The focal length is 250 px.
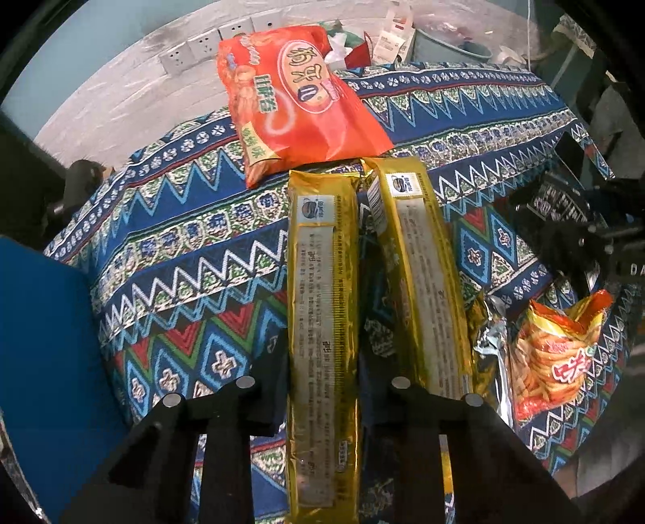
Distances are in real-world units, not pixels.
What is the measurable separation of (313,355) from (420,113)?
204mm

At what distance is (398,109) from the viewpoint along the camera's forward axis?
0.168 meters

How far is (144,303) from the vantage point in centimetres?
12.6

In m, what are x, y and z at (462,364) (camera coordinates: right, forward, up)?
(0.069, 0.100, -0.045)

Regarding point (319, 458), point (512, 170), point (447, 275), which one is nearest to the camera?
point (319, 458)

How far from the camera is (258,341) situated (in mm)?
132

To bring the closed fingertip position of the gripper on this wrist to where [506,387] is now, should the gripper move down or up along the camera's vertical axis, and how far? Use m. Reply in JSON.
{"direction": "down", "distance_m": 0.025}

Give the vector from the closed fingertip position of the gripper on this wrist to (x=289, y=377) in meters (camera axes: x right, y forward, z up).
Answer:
(-0.013, -0.037, -0.008)

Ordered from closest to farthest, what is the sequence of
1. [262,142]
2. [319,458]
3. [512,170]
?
[319,458]
[262,142]
[512,170]

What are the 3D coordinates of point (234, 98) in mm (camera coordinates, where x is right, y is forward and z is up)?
(-63, 139, 125)

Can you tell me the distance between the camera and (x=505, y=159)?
16.7 centimetres

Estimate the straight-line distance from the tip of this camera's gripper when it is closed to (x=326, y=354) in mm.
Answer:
32

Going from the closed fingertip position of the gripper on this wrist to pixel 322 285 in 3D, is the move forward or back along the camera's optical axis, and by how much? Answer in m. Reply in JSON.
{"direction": "back", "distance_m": 0.023}

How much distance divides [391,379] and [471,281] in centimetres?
10.7

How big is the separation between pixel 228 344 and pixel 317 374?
60mm

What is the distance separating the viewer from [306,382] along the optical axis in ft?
0.314

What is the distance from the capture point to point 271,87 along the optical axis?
13.2cm

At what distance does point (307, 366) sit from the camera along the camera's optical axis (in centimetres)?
9.8

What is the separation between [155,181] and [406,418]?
213 millimetres

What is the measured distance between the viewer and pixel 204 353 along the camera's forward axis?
12.5 centimetres

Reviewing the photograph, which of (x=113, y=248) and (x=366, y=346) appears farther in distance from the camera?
(x=113, y=248)

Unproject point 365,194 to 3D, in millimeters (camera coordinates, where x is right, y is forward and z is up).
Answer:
(29, 154, 50)

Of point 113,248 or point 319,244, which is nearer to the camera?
point 319,244

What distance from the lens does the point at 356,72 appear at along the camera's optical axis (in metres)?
0.167

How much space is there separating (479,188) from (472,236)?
0.151ft

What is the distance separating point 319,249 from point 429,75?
0.221 meters
